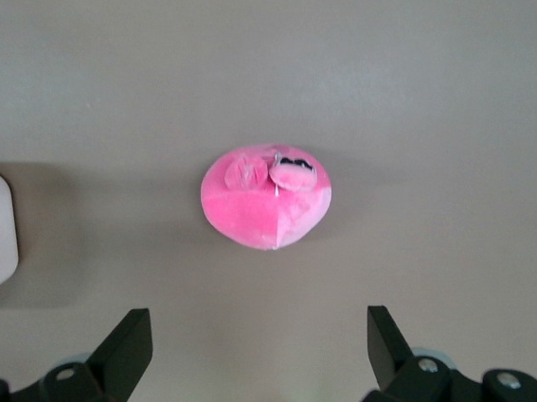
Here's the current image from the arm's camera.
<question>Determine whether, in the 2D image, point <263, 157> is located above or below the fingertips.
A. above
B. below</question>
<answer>A</answer>
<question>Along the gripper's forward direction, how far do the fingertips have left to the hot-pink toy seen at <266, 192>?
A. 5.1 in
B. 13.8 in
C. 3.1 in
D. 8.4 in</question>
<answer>B</answer>
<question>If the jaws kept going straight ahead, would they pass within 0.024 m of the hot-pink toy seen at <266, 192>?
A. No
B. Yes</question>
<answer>B</answer>
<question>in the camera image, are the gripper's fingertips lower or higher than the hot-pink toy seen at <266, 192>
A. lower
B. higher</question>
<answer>A</answer>
